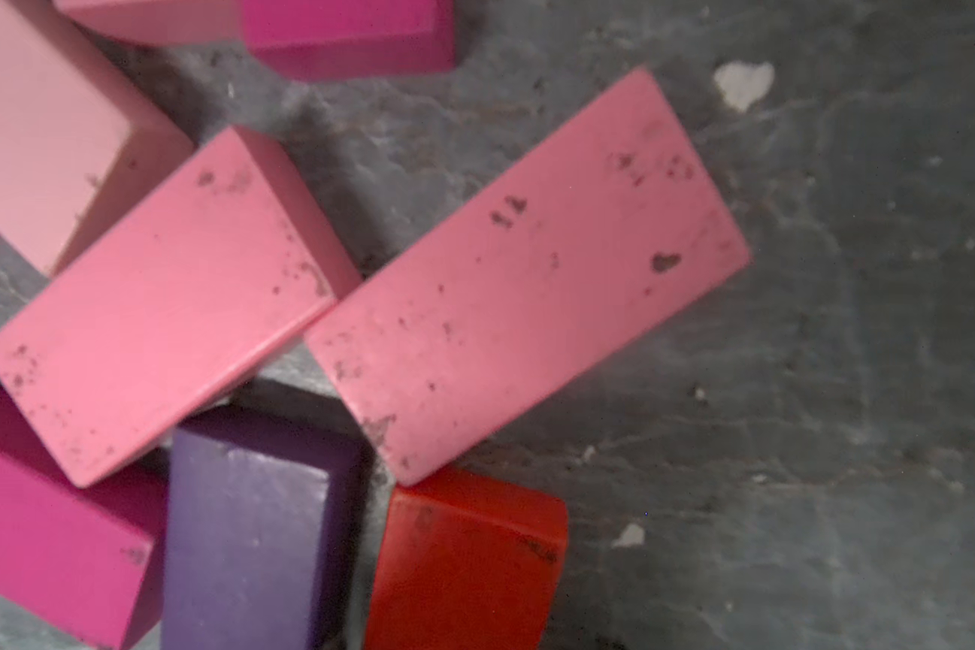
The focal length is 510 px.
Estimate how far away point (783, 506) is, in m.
0.090
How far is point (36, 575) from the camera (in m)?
0.095
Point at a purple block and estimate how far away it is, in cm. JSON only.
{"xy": [266, 479], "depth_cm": 8.5}
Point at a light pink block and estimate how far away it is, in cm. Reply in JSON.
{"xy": [201, 288], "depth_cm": 7.9}
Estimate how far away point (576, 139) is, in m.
0.069
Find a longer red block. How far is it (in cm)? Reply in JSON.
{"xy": [471, 554], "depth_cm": 8.2}
